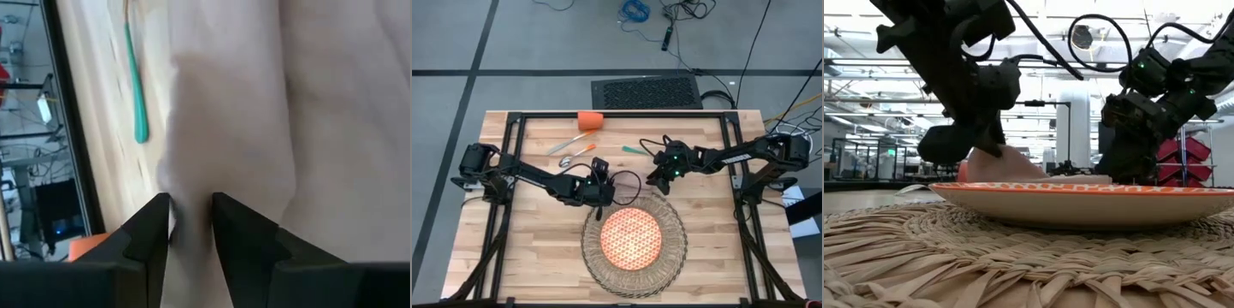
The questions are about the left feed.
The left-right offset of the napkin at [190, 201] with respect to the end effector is 1 mm to the left.
